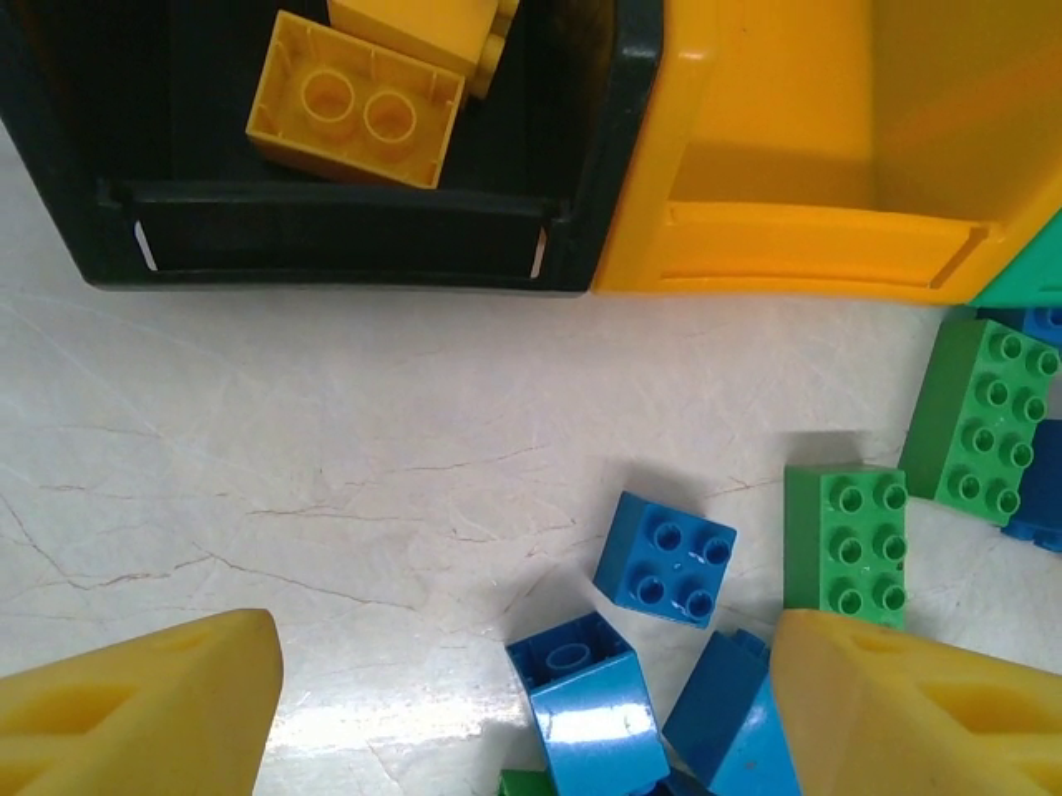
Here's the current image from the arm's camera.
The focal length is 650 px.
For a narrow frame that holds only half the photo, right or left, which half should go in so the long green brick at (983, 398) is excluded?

Left.

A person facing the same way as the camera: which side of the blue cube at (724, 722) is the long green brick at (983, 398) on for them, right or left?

Right.

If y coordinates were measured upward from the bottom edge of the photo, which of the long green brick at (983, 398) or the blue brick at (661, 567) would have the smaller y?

The blue brick.

